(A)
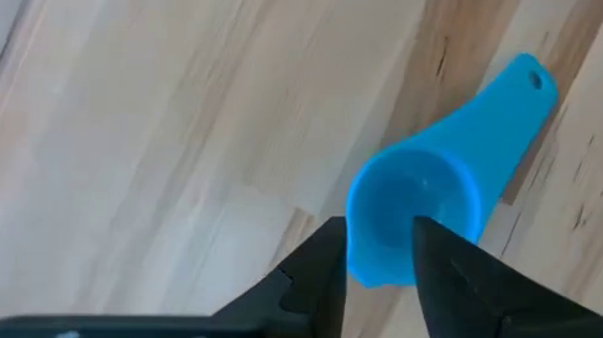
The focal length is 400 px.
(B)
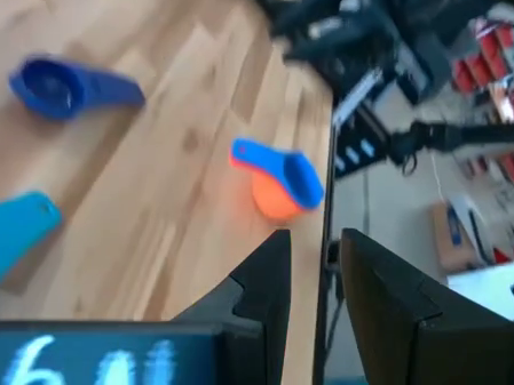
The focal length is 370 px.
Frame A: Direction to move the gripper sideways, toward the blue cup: right.
